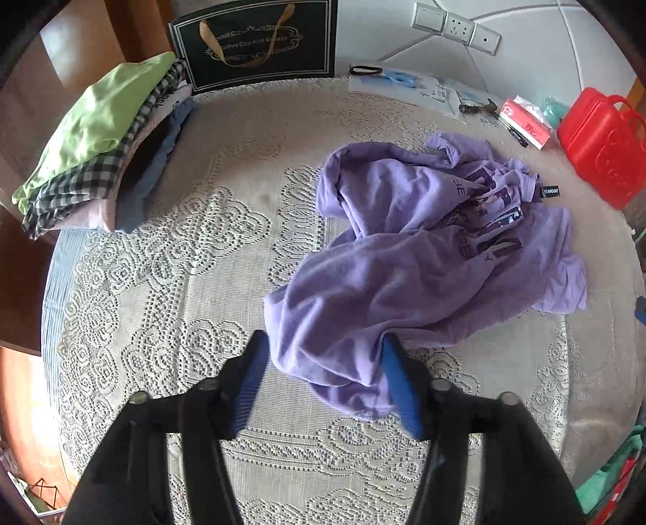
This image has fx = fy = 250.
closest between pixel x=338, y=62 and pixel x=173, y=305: pixel x=173, y=305
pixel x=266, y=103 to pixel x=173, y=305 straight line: 0.325 m
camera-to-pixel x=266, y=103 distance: 0.320 m
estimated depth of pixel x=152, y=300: 0.209 m
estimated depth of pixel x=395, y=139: 0.291 m
